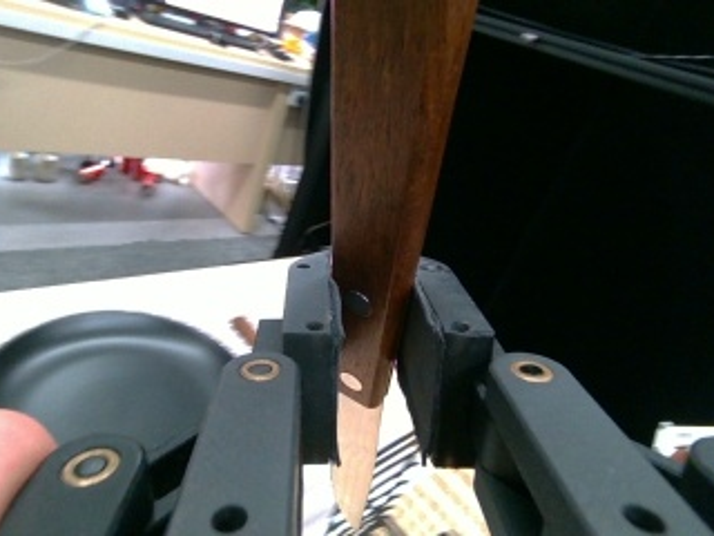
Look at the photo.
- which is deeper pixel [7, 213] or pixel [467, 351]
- pixel [7, 213]
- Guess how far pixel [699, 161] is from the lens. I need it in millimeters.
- 1024mm
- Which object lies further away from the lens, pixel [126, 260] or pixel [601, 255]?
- pixel [126, 260]
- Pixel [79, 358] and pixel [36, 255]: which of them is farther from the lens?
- pixel [36, 255]
